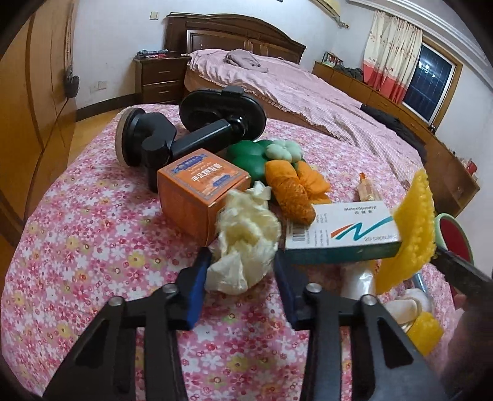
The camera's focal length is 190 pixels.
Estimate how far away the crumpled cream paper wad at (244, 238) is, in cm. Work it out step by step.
Actual span ≈ 3.6 cm
Endpoints: (218, 233), (278, 245)
Span in the image = √((278 − 218)² + (245 − 233)²) = 61 px
Depth = focal length × actual span / span in the image = 190 × 3.6 / 61 = 11.2 cm
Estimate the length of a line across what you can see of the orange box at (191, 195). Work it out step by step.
Actual span ≈ 6.0 cm
Endpoints: (173, 223), (218, 156)
Span in the image = √((218 − 173)² + (223 − 156)²) = 81 px
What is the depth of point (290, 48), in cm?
199.4
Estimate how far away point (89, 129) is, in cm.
111.4
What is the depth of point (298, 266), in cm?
13.8
